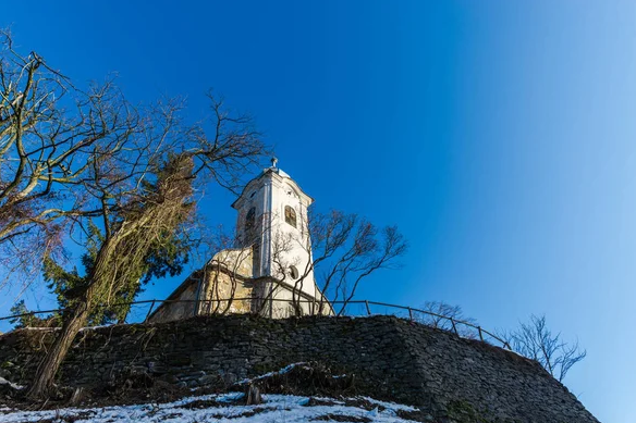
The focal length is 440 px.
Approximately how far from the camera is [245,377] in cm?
1022

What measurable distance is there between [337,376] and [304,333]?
9.00ft

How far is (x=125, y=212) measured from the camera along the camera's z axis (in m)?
10.2

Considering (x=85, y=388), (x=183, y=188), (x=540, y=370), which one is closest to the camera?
(x=85, y=388)

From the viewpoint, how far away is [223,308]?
16717 millimetres

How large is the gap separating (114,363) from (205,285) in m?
7.02

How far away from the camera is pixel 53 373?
8998mm

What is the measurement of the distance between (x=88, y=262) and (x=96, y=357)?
6806 mm

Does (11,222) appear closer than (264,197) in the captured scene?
Yes

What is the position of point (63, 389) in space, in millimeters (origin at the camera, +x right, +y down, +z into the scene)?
(-5082, 3569, 8803)

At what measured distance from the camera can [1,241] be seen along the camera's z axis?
28.0ft

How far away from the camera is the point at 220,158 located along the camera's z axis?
35.1 ft

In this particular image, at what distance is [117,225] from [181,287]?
978 centimetres

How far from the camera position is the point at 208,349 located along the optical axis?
36.6 ft

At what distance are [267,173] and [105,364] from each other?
15590 millimetres

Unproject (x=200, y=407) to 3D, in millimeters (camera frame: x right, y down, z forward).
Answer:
(-2075, 3472, 7816)

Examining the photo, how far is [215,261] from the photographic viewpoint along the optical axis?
18.2m

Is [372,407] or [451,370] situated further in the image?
[451,370]

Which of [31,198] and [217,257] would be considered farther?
[217,257]

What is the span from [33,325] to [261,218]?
38.6 feet

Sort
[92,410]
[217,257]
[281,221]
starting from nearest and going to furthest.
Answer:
[92,410] → [217,257] → [281,221]

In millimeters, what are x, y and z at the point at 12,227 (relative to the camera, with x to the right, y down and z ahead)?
(-5808, 312, 8383)

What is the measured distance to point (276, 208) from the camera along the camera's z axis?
77.4 ft
